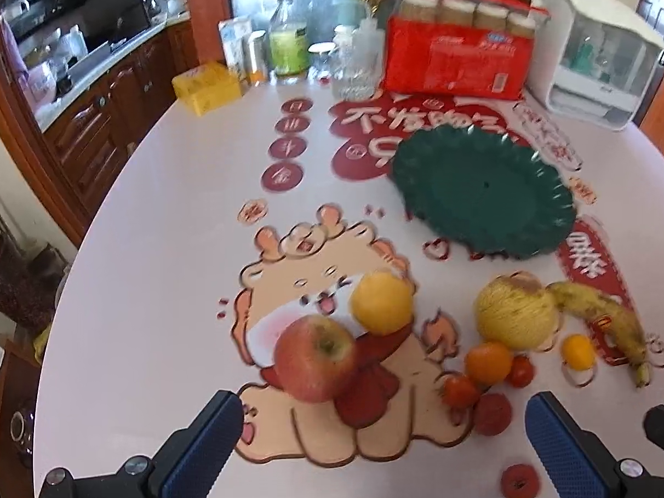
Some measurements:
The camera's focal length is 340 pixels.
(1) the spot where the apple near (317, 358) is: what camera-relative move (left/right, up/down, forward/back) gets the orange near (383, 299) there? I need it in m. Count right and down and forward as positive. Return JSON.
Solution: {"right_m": -0.045, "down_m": 0.040, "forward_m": -0.038}
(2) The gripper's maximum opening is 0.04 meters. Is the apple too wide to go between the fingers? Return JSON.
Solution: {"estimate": true}
